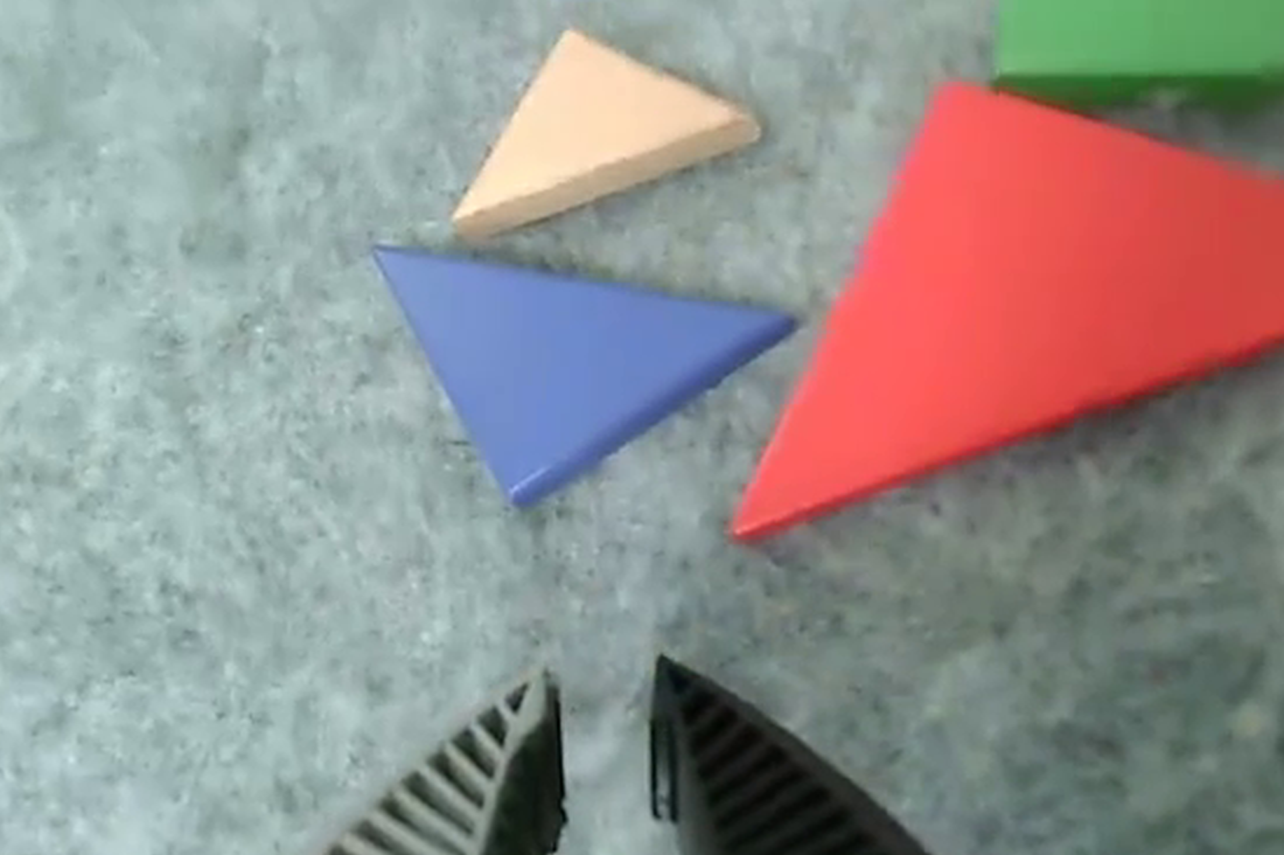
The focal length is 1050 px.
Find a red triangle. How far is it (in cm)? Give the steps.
Position in the image: (1061, 274)
Endpoints: (964, 84), (1084, 413)
Size in the image = √((1084 - 964)² + (413 - 84)²) = 350 px
True size ≈ 4.9 cm
Distance from the camera = focal length × true size / size in the image = 1050 × 4.9 / 350 = 14.7 cm
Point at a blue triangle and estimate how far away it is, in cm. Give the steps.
Position in the image: (559, 353)
Endpoints: (550, 495), (586, 278)
Size in the image = √((586 - 550)² + (495 - 278)²) = 220 px
True size ≈ 3.3 cm
Distance from the camera = focal length × true size / size in the image = 1050 × 3.3 / 220 = 15.8 cm
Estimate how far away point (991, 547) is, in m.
0.145
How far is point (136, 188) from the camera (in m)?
0.193
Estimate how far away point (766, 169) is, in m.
0.162
